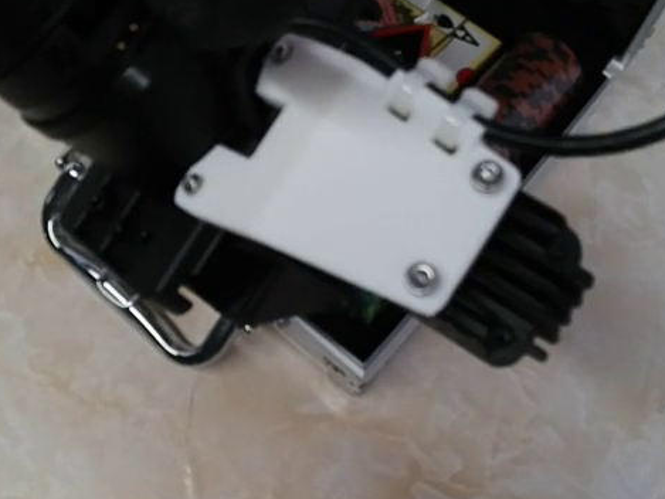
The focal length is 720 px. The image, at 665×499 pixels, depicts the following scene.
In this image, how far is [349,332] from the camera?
27.3 centimetres

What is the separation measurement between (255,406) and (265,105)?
150mm

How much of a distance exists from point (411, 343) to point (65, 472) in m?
0.152

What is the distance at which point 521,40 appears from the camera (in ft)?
1.112

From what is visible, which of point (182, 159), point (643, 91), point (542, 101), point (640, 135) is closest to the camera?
point (640, 135)

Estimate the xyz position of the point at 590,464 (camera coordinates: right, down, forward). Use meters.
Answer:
(0.110, 0.091, 0.293)

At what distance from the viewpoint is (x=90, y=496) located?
0.265 metres

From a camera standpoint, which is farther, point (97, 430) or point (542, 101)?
point (542, 101)

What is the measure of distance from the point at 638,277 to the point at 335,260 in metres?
0.236

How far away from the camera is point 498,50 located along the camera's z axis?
349 millimetres

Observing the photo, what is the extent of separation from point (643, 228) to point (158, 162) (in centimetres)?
26.1

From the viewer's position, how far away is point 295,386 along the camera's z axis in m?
0.294

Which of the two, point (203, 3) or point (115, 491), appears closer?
point (203, 3)

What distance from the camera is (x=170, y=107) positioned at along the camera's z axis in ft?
0.542

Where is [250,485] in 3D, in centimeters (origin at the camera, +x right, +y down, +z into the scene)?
(-3.2, 9.3, 27.4)

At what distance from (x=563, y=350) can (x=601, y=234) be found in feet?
0.216

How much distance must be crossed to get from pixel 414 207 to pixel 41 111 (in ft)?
0.289

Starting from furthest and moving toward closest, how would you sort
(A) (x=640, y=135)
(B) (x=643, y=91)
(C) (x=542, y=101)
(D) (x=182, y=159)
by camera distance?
(B) (x=643, y=91)
(C) (x=542, y=101)
(D) (x=182, y=159)
(A) (x=640, y=135)

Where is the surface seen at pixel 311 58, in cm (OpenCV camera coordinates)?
(-0.5, -4.5, 16.8)

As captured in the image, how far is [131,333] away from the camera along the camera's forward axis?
29.5cm

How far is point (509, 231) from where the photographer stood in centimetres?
15.0

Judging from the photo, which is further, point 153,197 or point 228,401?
point 228,401

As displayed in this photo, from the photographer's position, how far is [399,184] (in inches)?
5.95
